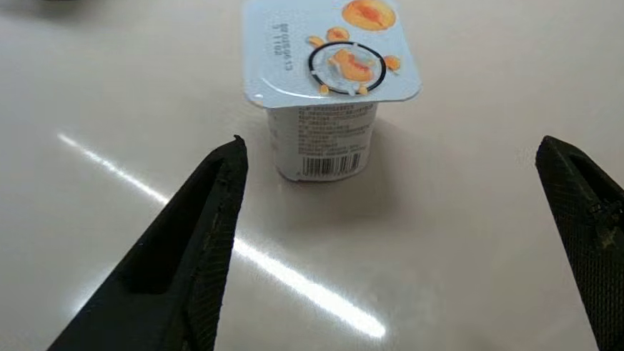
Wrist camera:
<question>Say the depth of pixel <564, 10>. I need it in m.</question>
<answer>Approx. 0.296 meters.</answer>
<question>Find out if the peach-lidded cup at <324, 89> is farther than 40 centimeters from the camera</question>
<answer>No.</answer>
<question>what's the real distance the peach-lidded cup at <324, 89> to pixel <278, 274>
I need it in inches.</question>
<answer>Approx. 3.2 inches.</answer>
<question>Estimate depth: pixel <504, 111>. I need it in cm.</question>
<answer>Approx. 24.7 centimeters.</answer>
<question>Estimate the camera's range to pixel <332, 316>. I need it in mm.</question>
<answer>Approx. 188 millimeters.</answer>
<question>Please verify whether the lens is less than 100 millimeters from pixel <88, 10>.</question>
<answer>No.</answer>
